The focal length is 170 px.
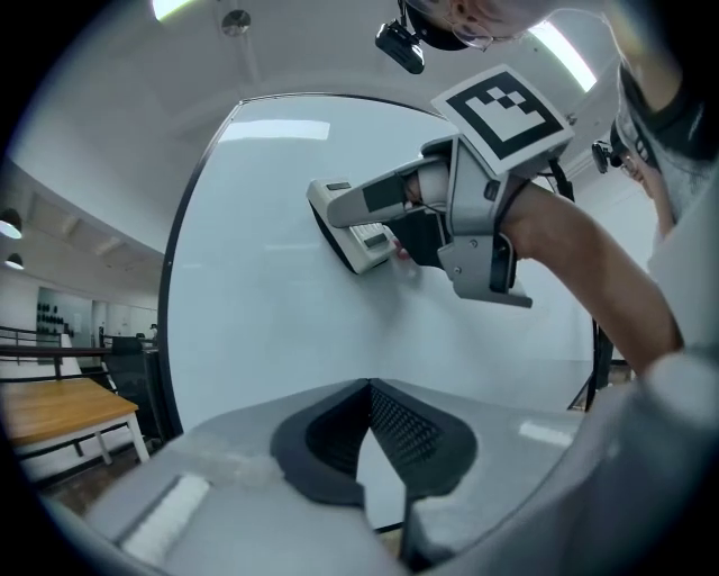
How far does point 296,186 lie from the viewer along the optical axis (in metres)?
0.208

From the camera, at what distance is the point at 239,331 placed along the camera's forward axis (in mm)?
158

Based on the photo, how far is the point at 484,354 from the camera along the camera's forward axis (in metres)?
0.201

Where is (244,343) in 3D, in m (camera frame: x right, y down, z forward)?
(-0.124, 0.059, 0.157)

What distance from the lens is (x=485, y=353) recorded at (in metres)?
0.201

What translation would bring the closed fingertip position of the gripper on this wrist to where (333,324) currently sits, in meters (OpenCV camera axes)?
(-0.037, -0.016, 0.067)

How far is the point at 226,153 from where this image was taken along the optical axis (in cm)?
20.2

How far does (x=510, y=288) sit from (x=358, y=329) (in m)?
0.147

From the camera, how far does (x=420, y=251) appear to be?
16.7cm

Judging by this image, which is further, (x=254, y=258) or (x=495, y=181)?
(x=254, y=258)

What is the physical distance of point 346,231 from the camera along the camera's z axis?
15.4 centimetres

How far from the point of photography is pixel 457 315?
206 millimetres

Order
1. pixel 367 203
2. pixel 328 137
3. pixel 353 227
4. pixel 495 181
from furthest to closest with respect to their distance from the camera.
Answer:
pixel 328 137
pixel 353 227
pixel 367 203
pixel 495 181

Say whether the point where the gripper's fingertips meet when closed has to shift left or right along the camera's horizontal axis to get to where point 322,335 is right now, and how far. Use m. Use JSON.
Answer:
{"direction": "left", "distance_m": 0.047}

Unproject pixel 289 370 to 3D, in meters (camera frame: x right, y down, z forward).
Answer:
(-0.074, 0.085, 0.159)

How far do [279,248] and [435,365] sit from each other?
233 millimetres

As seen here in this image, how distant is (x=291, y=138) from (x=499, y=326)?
46.8 centimetres

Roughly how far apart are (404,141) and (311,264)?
330 mm

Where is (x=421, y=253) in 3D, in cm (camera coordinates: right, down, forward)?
(6.4, -3.7, 16.8)

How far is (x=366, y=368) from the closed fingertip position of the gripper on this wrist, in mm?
70

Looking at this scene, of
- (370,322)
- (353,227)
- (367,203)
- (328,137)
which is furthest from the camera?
(328,137)

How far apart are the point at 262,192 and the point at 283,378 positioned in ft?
0.777

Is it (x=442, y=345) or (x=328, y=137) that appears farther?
(x=328, y=137)

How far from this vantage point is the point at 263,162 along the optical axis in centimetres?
20.9

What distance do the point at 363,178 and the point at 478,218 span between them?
19.5cm

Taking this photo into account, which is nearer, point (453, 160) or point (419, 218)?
point (453, 160)

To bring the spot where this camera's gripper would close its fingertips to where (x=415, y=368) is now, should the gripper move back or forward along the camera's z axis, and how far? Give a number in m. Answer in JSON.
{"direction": "forward", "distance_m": 0.070}
